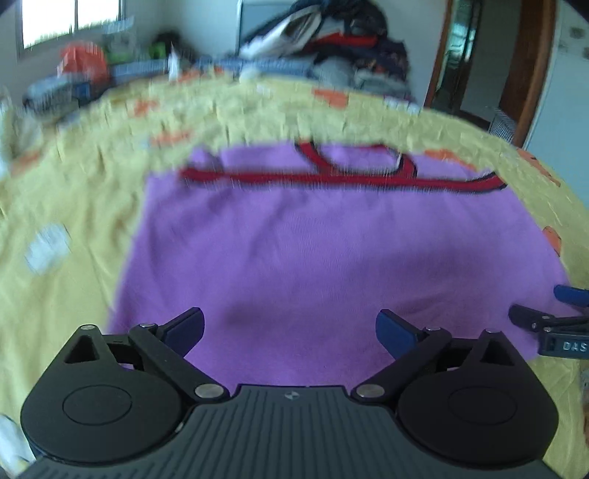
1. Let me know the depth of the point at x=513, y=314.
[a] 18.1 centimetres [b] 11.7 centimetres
[a] 18.1 centimetres
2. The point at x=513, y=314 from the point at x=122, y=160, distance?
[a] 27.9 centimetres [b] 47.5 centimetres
[b] 47.5 centimetres
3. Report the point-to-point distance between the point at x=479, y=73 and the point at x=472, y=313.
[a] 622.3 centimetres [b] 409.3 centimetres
[b] 409.3 centimetres
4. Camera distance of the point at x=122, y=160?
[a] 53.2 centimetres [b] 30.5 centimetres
[b] 30.5 centimetres
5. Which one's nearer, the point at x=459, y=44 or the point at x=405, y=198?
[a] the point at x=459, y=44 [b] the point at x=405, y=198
[b] the point at x=405, y=198
